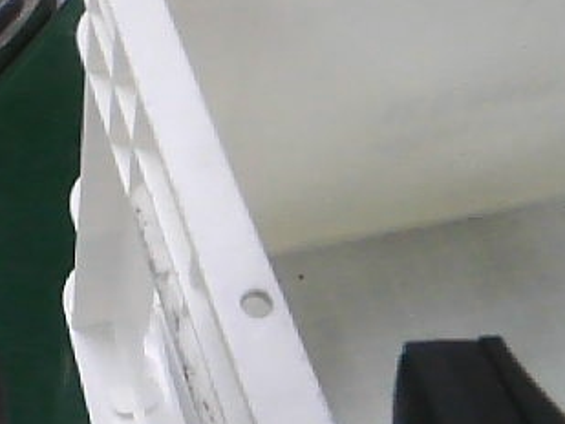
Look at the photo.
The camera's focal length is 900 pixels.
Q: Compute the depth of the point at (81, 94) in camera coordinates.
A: It's roughly 49.7 centimeters from the lens.
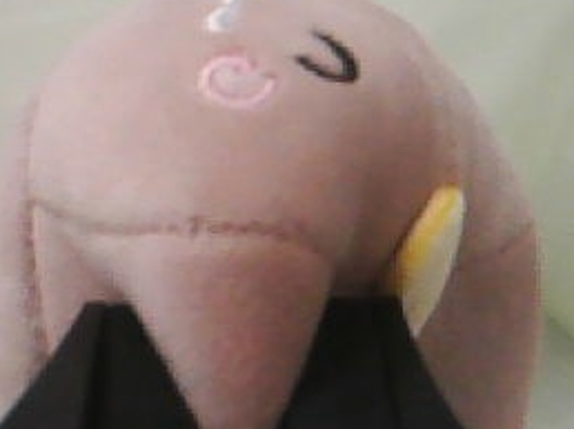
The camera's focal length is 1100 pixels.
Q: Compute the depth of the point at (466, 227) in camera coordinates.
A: It's roughly 14.0 centimeters from the lens.
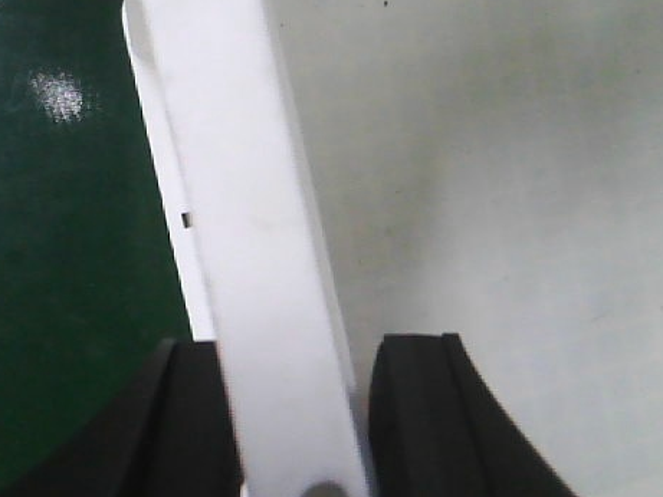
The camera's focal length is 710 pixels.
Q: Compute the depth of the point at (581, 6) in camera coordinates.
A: It's roughly 33.2 centimeters from the lens.
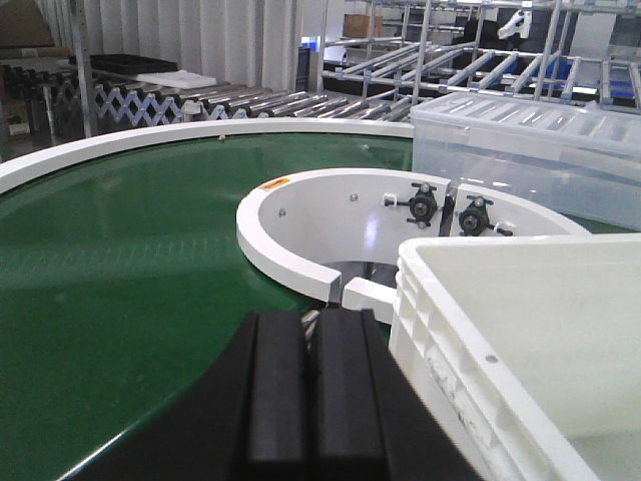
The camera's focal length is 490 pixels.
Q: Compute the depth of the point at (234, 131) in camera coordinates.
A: It's roughly 162.0 centimeters from the lens.
